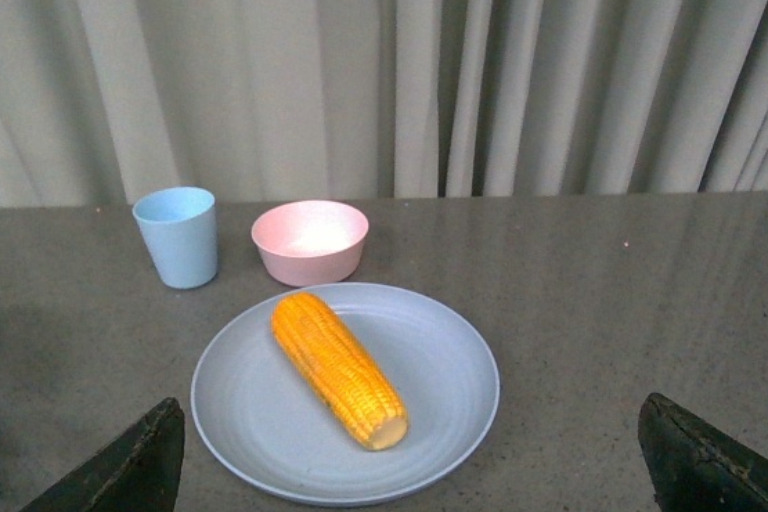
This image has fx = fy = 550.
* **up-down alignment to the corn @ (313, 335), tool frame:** down: 0.166 m
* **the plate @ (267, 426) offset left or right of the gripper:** left: 0.078 m
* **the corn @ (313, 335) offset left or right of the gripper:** left: 0.047 m
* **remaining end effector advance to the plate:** 0.215 m
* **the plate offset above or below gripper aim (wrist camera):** down: 0.214 m
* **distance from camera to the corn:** 0.409 m
